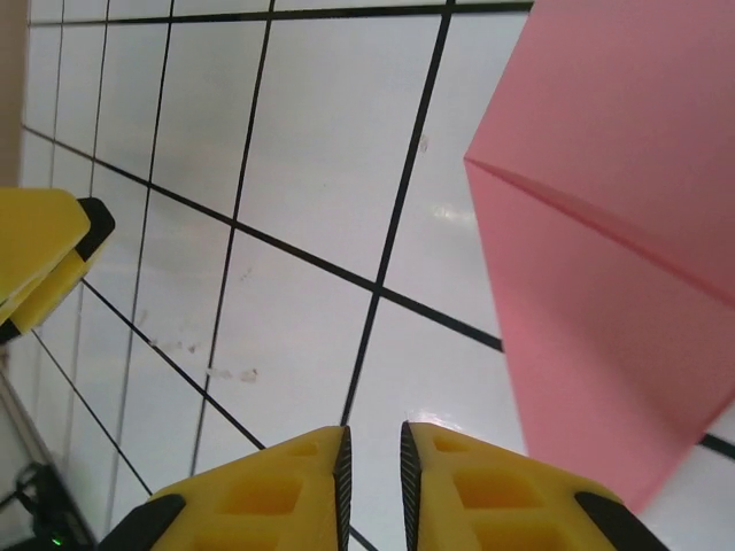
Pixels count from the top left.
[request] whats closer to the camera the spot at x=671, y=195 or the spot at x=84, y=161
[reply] The spot at x=671, y=195.
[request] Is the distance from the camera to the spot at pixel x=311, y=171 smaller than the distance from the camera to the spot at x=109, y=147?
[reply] Yes.
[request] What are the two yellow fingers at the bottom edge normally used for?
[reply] They are normally used for gripping and picking up objects.
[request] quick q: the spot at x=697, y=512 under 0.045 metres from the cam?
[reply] No.
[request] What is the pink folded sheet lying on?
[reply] A white surface with black grid lines
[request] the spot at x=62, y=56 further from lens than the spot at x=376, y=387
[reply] Yes.
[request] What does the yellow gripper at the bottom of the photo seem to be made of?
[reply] Yellow and black plastic or rubber
